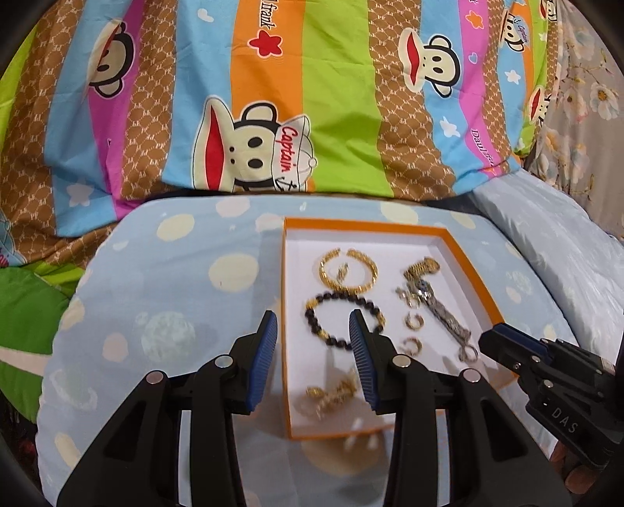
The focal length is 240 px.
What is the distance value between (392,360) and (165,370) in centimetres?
16.5

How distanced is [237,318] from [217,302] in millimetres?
25

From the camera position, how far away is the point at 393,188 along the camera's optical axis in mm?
426

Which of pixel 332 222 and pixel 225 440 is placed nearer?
pixel 225 440

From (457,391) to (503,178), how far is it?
2.241 feet

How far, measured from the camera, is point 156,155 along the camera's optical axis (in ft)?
1.08

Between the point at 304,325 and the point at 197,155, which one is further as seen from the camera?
the point at 197,155

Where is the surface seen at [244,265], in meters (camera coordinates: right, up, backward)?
(-0.067, -0.012, -0.233)

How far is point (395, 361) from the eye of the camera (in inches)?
2.94

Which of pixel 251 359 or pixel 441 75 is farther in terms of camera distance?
pixel 441 75

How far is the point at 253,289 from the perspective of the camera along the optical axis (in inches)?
8.39

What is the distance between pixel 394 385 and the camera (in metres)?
0.07

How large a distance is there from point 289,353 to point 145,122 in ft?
1.55

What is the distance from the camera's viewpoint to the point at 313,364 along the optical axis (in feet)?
0.55

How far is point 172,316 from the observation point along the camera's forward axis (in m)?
0.18

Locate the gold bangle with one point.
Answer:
(348, 269)

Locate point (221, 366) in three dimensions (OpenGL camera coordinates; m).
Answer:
(-0.031, -0.039, -0.072)

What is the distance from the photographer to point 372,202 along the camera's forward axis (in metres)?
0.35
